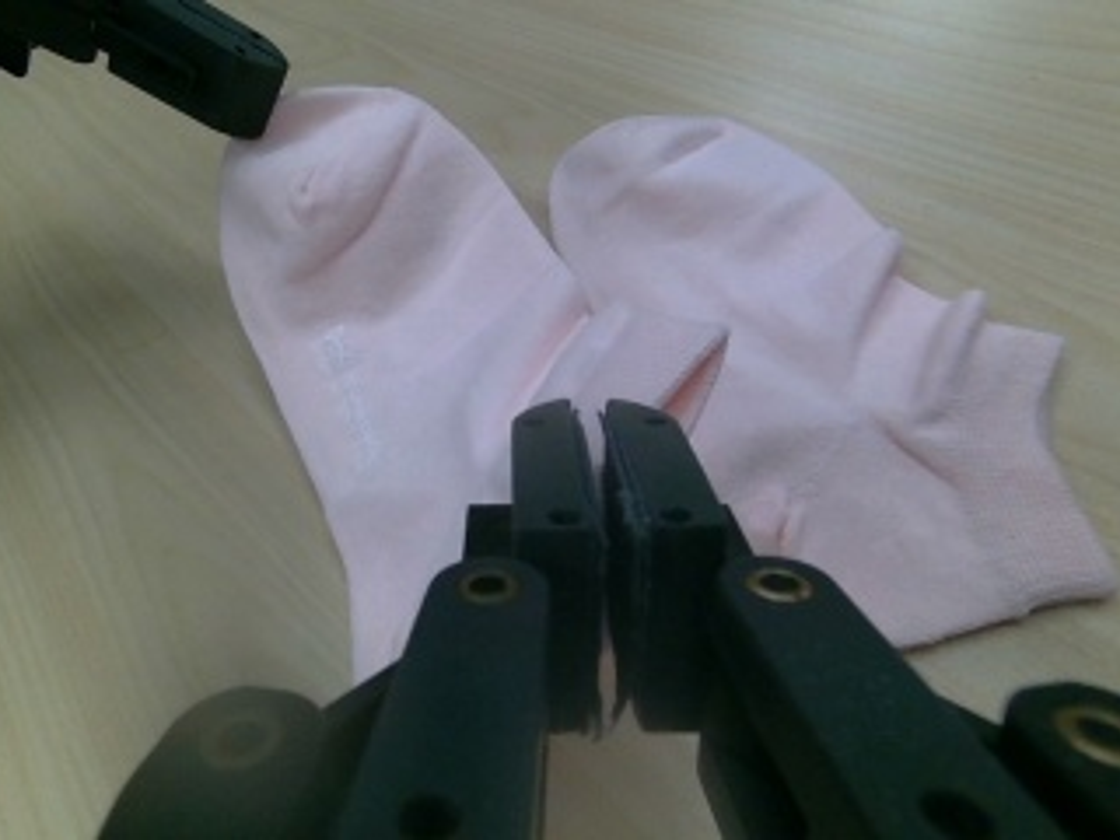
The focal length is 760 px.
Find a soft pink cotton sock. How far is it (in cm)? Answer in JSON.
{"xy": [873, 446], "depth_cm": 16.8}
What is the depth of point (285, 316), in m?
0.205
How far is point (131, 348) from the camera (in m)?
0.253
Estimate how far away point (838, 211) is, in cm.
21.6
